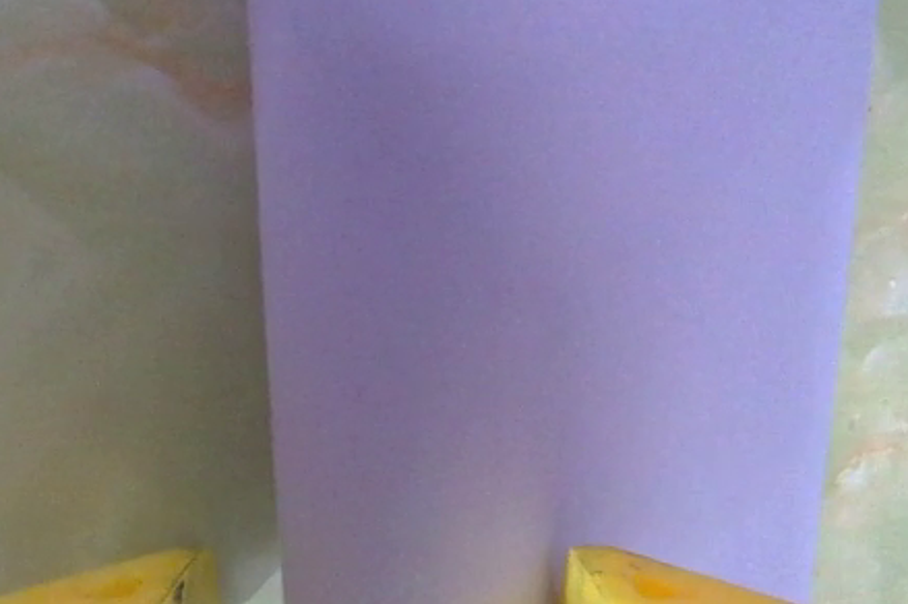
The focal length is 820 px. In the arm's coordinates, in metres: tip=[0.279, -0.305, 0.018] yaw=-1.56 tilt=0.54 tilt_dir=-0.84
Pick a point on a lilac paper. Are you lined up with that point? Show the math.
Lilac paper: at (565, 17)
Going straight down, the gripper lands at: (383, 534)
Error right in the image: about 0.021 m
Error up in the image: about 0.060 m
Image right, in the arm's axes = (cos(yaw), sin(yaw)) = (cos(-1.56), sin(-1.56)) = (0.011, -1.000)
Image up, in the arm's axes = (-sin(yaw), cos(yaw)) = (1.000, 0.011)
Move = error right * image right + error up * image up = 0.021 * (0.011, -1.000) + 0.060 * (1.000, 0.011) = (0.060, -0.020) m
Target = tip + move = (0.279, -0.305) + (0.060, -0.020) = (0.339, -0.325) m
Length of the move = sqrt(0.060^2 + (-0.020)^2) = 0.063 m
Lined up (within 0.02 m)? 0.063 >= 0.02, so no
